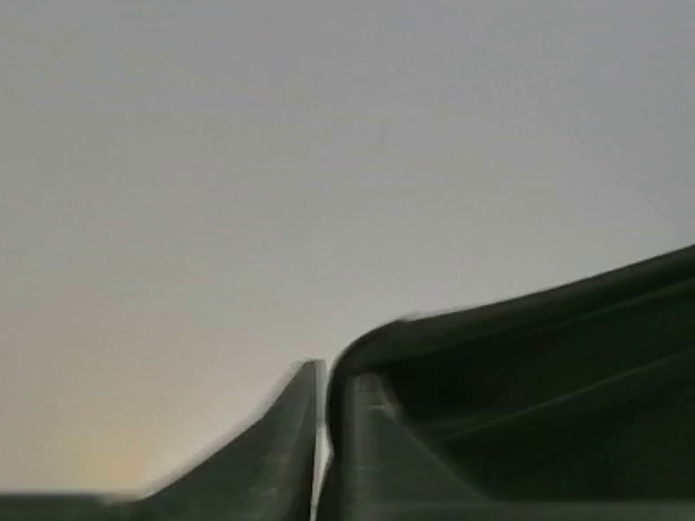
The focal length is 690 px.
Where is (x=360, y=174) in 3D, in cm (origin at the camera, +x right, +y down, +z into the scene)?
(1.0, -6.3, 51.0)

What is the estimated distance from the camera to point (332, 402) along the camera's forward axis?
11.7 cm

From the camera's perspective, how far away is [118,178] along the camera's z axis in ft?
1.386

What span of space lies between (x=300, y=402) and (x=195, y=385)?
483 millimetres

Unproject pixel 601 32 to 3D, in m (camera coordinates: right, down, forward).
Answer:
(0.193, -0.173, 0.524)

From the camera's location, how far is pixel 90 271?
0.457 meters

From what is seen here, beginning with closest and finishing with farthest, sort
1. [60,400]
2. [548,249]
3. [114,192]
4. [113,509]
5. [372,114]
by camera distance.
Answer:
[113,509]
[114,192]
[372,114]
[60,400]
[548,249]

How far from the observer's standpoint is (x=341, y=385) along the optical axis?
0.416ft

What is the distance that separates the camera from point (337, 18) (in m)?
0.420

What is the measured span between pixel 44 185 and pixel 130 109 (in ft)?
0.221

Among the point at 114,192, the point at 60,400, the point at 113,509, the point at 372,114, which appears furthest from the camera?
the point at 60,400

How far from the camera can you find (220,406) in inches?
24.05

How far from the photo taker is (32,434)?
528 millimetres

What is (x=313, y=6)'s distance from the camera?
0.408 m

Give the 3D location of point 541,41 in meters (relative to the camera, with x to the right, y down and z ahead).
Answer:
(0.142, -0.160, 0.504)

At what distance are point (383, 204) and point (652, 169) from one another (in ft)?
1.017

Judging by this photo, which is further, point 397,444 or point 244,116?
point 244,116

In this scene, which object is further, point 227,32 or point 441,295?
point 441,295

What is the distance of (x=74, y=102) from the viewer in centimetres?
38.1

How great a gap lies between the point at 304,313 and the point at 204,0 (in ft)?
0.908

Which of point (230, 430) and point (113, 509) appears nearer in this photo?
point (113, 509)

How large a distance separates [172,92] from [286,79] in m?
0.071

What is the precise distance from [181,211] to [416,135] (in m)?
0.178
